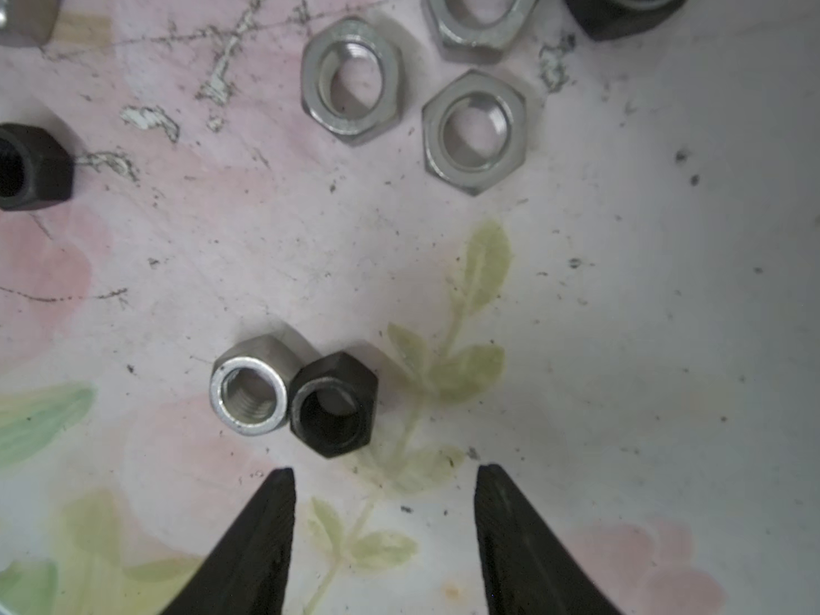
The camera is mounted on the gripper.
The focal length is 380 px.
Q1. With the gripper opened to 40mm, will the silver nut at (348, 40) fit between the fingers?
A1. Yes

